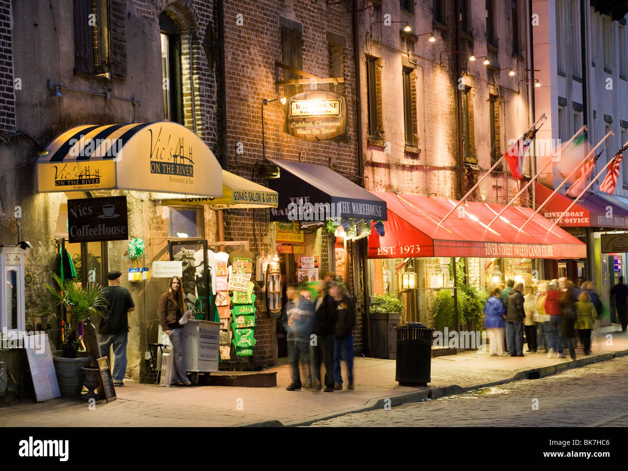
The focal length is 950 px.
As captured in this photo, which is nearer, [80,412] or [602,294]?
[80,412]

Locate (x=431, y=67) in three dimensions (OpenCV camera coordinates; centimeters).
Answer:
(312, -446, 2514)

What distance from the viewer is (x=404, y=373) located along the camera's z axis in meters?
16.0

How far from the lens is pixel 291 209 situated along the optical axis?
18531 millimetres

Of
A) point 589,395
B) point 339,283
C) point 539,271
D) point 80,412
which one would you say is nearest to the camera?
point 80,412

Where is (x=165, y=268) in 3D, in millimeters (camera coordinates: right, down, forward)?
(-2469, 552, 15727)

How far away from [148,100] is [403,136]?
9.12 meters

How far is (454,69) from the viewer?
1040 inches

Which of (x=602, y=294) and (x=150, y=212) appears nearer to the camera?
(x=150, y=212)

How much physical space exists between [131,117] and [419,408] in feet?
21.9

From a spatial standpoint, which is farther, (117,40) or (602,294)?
(602,294)

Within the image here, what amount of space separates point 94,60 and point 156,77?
1.46 meters

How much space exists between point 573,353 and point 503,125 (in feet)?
33.7

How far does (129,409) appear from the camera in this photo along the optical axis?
12766 mm

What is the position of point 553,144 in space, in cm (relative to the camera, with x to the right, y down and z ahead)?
(787, -298, 3109)

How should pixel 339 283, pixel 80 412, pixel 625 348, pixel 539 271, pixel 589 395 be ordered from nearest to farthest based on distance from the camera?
pixel 80 412 < pixel 589 395 < pixel 339 283 < pixel 625 348 < pixel 539 271

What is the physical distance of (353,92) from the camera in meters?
21.7

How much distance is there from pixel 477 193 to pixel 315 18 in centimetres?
883

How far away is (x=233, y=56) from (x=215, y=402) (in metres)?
7.48

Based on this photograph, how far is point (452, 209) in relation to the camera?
22749 millimetres

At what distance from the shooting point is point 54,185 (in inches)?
536

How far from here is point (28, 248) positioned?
1341 centimetres
